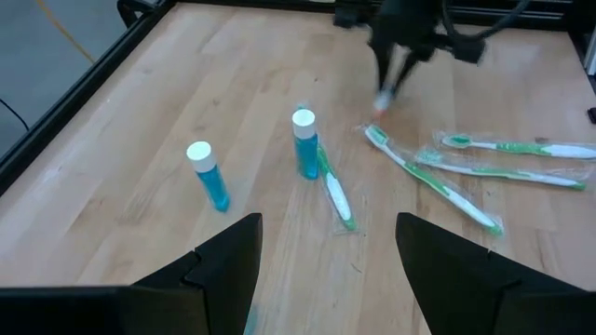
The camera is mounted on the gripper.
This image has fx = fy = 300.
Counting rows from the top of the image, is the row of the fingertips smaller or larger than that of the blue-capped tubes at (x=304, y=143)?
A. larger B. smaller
A

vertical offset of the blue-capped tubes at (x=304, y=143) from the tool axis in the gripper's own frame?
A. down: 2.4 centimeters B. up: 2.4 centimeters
A

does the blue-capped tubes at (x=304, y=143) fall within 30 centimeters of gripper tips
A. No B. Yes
B

